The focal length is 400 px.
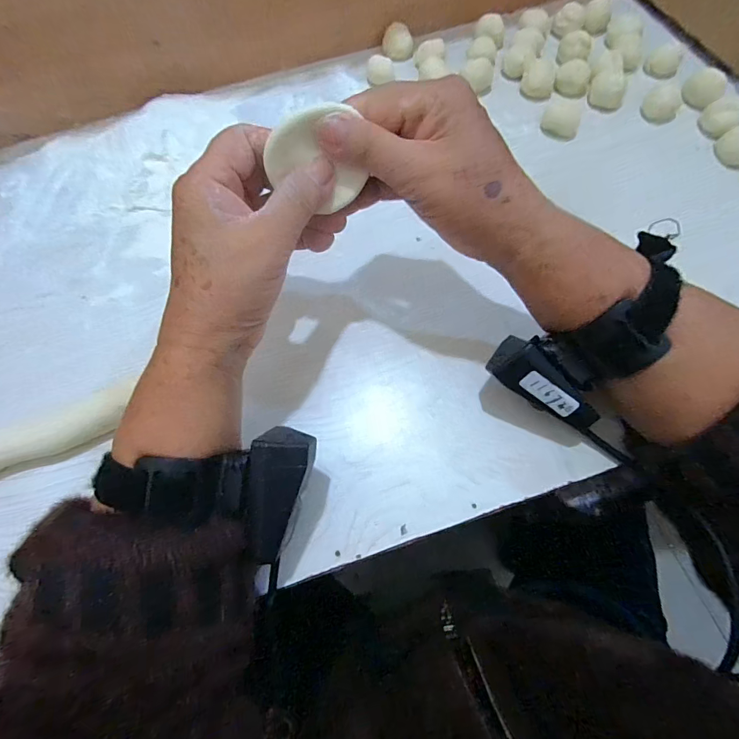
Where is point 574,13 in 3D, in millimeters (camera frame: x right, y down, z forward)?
(206, -359, 402)

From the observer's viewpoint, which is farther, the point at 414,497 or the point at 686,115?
the point at 686,115

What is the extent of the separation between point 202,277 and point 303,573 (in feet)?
0.625

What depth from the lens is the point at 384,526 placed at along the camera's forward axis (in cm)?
26.4

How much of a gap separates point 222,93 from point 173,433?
0.373 metres

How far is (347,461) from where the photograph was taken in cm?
27.8

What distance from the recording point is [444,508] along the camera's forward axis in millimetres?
267

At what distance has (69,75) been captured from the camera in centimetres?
36.1

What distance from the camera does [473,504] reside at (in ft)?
0.874

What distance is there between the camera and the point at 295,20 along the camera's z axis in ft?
1.279

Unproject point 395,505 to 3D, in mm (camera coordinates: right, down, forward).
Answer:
(18, 91, 269)

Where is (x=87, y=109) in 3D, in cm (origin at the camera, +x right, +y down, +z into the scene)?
(-27.2, -25.1, 38.5)

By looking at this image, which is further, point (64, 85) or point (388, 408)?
point (64, 85)

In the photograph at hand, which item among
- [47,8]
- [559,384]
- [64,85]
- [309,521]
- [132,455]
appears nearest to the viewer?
[132,455]

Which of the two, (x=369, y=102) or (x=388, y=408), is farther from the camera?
(x=388, y=408)

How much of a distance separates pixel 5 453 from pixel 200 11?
0.410 m

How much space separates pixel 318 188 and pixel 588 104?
13.07 inches

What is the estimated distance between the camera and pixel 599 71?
1.218ft

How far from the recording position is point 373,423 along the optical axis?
0.287 metres

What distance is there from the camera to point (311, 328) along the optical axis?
31.7 cm

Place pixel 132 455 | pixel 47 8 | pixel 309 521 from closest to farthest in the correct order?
pixel 132 455
pixel 309 521
pixel 47 8

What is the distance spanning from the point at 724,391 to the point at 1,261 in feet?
1.744
